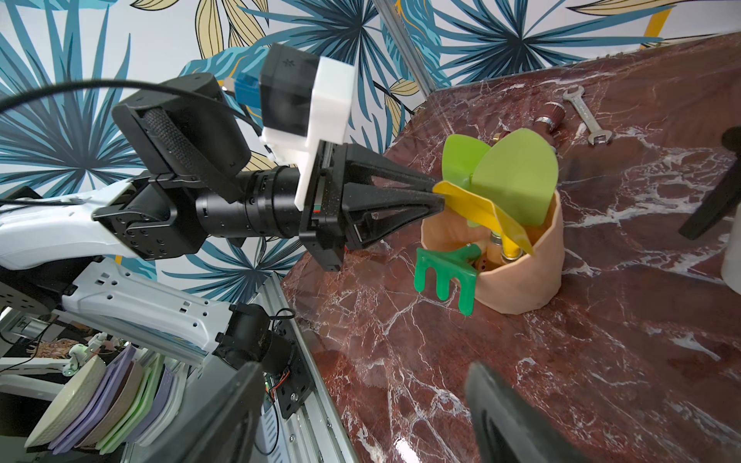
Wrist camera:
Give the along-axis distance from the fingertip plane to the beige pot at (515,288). The beige pot at (515,288): 13.9 centimetres.
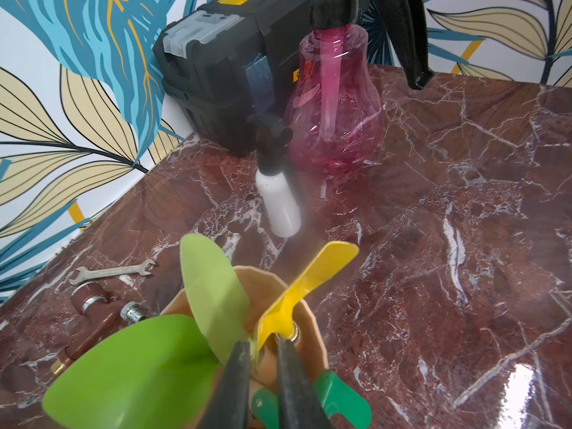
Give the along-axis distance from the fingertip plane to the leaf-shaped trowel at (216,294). The leaf-shaped trowel at (216,294): 6.4 centimetres.
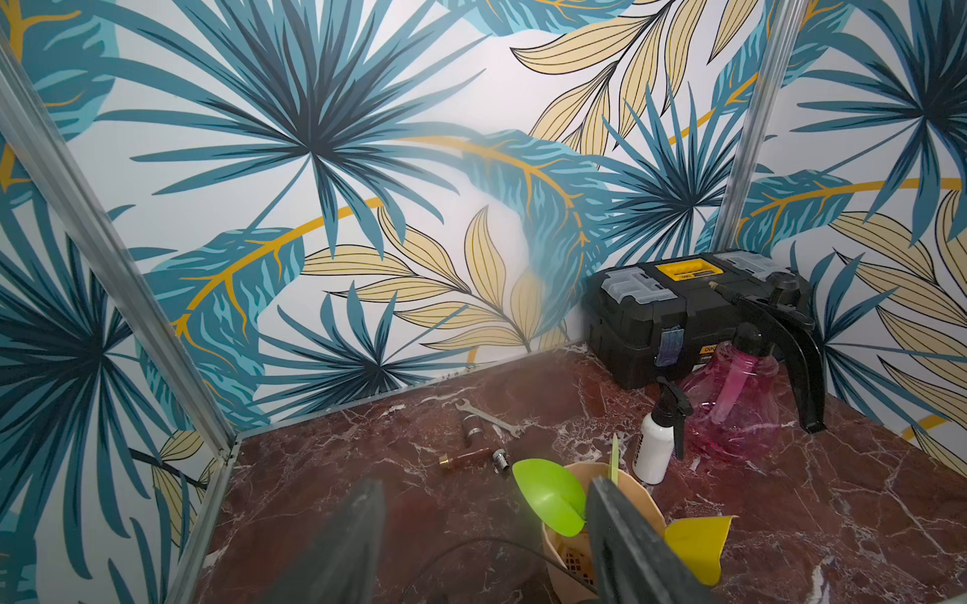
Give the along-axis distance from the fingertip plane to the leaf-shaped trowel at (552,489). The leaf-shaped trowel at (552,489): 20.2 centimetres.
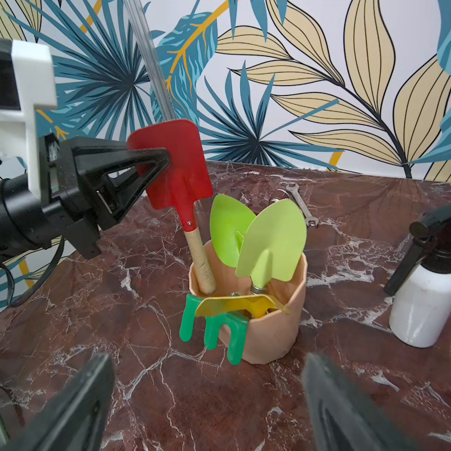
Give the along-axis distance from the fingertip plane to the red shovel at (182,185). The red shovel at (182,185): 18.8 centimetres.
